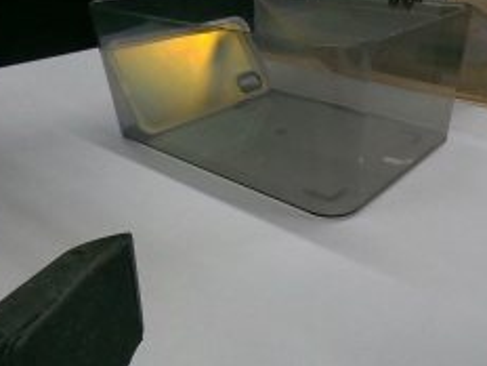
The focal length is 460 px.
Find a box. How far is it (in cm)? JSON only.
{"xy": [286, 83], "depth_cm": 23.6}
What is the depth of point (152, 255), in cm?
24.1
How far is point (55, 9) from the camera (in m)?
1.282
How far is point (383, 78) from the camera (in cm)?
24.1
